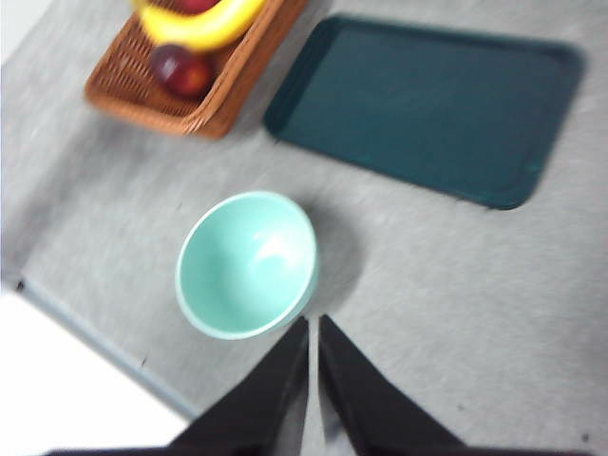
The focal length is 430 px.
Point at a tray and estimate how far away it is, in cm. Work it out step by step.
Pixel: (427, 104)
Edge pixels: (299, 55), (558, 135)
Apparent span = √((558 - 299)² + (135 - 55)²) = 271 px
True span ≈ 26.8 cm
Distance from the camera = focal length × true span / apparent span = 430 × 26.8 / 271 = 42.5 cm
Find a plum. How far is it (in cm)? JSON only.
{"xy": [180, 68], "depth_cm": 44.0}
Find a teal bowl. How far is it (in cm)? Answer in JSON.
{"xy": [247, 262], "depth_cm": 38.7}
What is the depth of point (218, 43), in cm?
47.5
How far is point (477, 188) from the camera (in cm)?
34.5
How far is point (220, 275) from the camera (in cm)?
37.1
